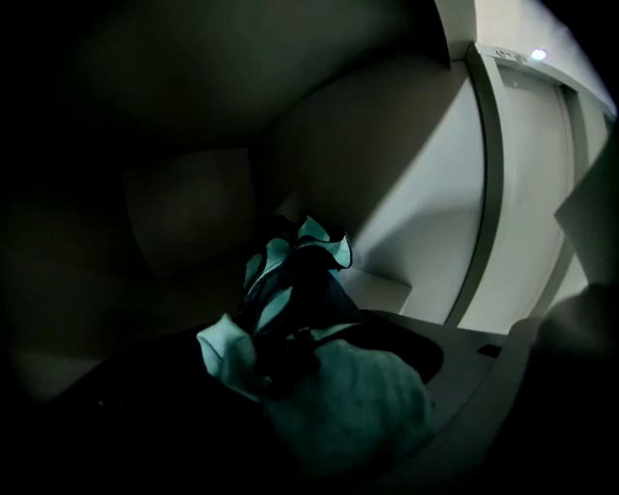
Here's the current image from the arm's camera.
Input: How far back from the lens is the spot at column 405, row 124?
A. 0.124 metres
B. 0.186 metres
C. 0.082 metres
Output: C
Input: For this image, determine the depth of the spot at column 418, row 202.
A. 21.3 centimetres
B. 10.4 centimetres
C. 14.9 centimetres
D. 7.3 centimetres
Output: B
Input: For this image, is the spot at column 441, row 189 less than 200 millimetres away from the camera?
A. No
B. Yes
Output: B
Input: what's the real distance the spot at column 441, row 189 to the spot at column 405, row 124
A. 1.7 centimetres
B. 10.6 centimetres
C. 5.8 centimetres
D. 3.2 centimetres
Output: C
